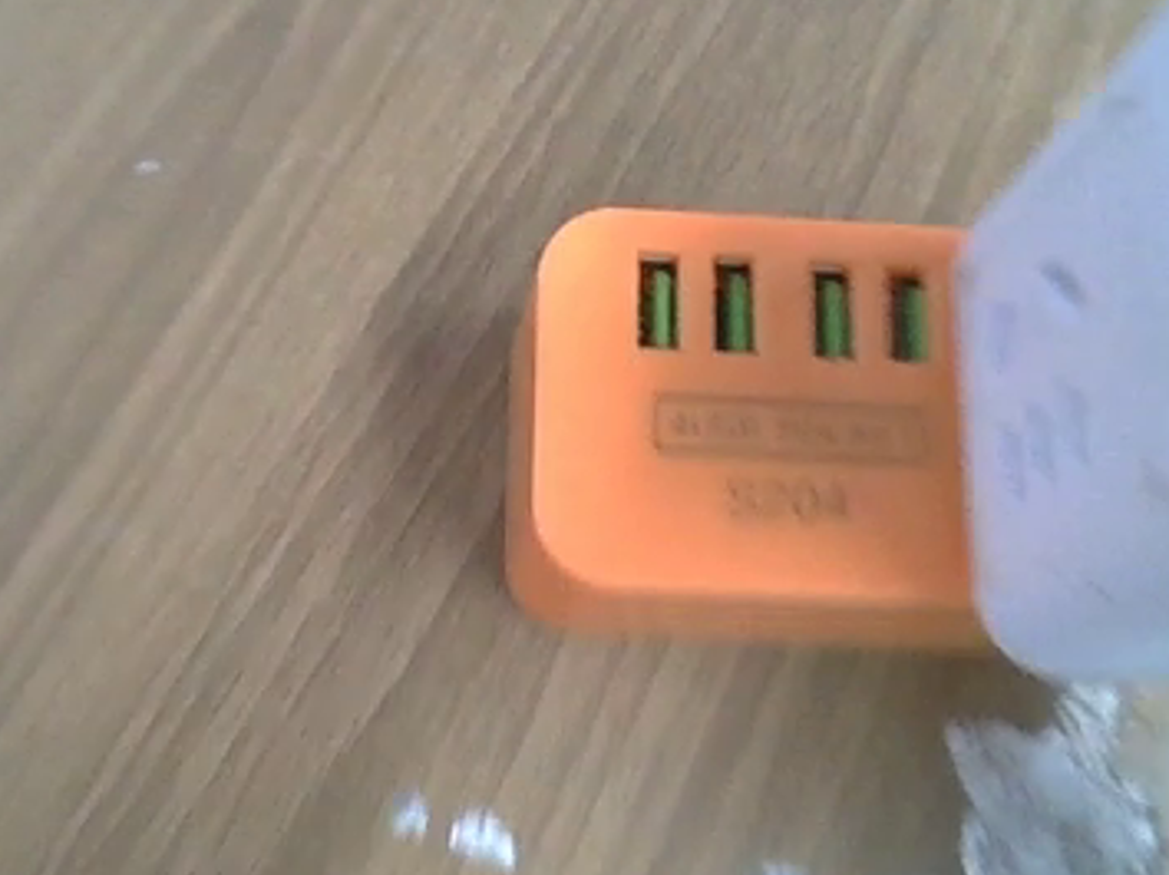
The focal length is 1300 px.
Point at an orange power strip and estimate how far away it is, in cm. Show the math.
Pixel: (734, 401)
Endpoints: (742, 636), (764, 220)
Size in pixels = √((764 - 742)² + (636 - 220)²) = 417 px
Physical size ≈ 5.2 cm
Depth = focal length × physical size / size in pixels = 1300 × 5.2 / 417 = 16.2 cm
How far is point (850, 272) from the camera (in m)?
0.161
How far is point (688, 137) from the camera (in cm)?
19.9
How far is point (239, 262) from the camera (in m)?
0.192
